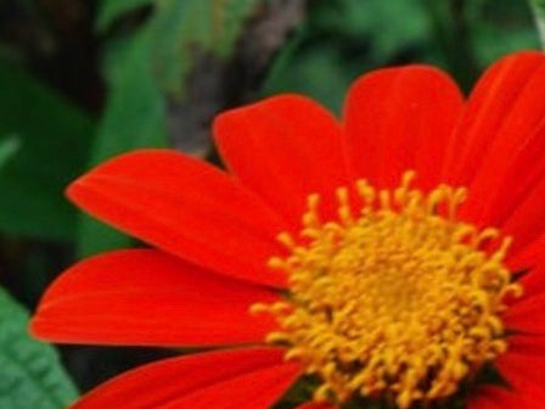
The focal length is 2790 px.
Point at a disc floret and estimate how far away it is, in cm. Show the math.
Pixel: (392, 296)
Opposite edges: (253, 311), (509, 272)
Size in pixels = sqrt((509 - 253)^2 + (311 - 272)^2) = 259 px
True size ≈ 2.6 cm
Distance from the camera = focal length * true size / size in pixels = 2790 * 2.6 / 259 = 28.0 cm
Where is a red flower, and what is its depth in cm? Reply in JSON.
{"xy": [409, 375], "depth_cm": 27.1}
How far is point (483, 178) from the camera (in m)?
0.28
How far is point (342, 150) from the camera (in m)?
0.29
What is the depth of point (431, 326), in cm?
27.6
